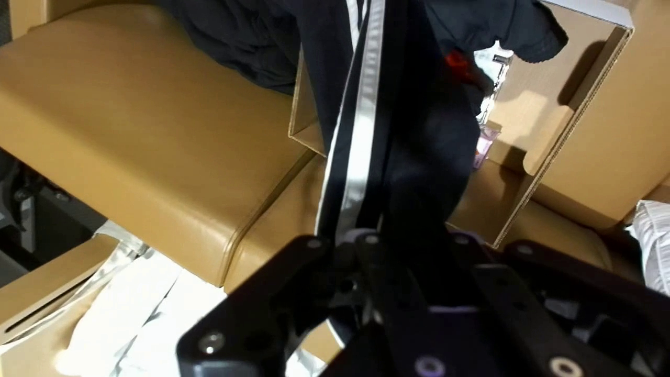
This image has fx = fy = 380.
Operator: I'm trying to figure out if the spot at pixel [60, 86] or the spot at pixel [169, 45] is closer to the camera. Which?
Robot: The spot at pixel [60, 86] and the spot at pixel [169, 45] differ in depth, and the closer of them is the spot at pixel [60, 86].
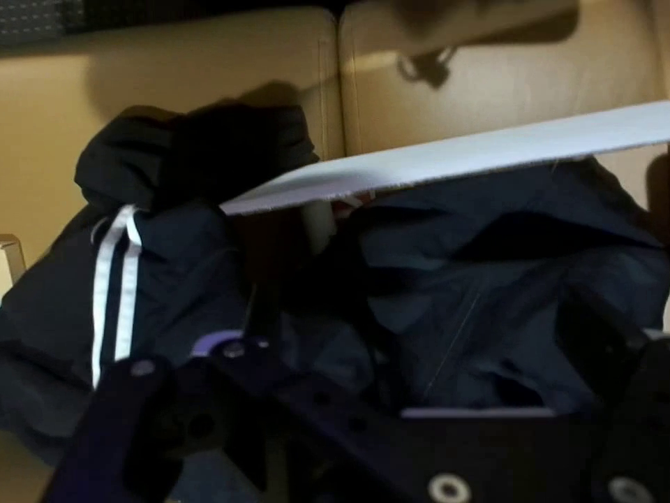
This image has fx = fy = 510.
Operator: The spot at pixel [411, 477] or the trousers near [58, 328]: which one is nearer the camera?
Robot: For the spot at pixel [411, 477] versus the trousers near [58, 328], closer to the camera is the spot at pixel [411, 477].
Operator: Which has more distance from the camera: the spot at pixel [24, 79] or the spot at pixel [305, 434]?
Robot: From the camera's viewpoint, the farther of the spot at pixel [305, 434] and the spot at pixel [24, 79] is the spot at pixel [24, 79].
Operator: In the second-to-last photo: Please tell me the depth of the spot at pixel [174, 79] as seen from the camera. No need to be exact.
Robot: Along the camera's viewing axis, the spot at pixel [174, 79] is 72 centimeters out.
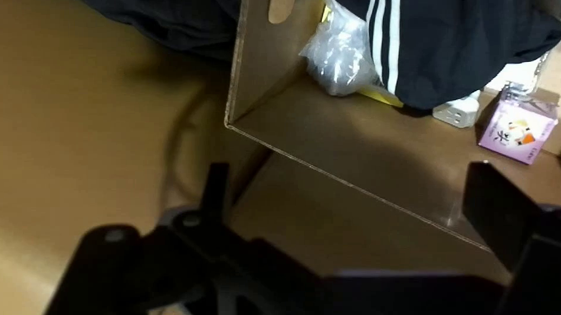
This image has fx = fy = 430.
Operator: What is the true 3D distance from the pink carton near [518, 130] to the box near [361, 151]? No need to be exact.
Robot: The straight-line distance between the pink carton near [518, 130] and the box near [361, 151] is 19 centimeters.
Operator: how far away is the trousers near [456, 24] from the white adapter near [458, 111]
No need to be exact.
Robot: Straight-line distance, the white adapter near [458, 111] to the trousers near [456, 24]: 19 centimeters.
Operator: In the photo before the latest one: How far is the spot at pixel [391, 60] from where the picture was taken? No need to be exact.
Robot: From where the picture was taken, the spot at pixel [391, 60] is about 57 centimeters away.
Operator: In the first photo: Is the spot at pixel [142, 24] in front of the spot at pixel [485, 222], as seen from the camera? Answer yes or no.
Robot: no
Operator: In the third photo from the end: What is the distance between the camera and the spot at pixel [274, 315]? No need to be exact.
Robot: Looking through the camera, the spot at pixel [274, 315] is about 9 centimeters away.
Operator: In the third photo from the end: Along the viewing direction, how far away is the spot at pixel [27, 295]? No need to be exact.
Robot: The spot at pixel [27, 295] sits 71 centimeters from the camera.
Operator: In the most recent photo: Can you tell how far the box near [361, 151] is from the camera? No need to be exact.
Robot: The depth of the box near [361, 151] is 47 centimeters.
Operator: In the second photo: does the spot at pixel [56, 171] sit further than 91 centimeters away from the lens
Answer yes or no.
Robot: no
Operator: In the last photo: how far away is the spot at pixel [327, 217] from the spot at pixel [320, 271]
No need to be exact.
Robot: The straight-line distance between the spot at pixel [320, 271] and the spot at pixel [327, 217] is 6 centimeters.
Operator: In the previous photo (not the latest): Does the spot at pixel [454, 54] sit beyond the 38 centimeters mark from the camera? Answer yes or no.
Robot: yes
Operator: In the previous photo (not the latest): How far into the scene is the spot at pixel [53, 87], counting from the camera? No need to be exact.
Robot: The spot at pixel [53, 87] sits 64 centimeters from the camera.
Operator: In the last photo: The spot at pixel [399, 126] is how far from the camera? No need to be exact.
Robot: Measured from the camera, the spot at pixel [399, 126] is 54 centimeters away.
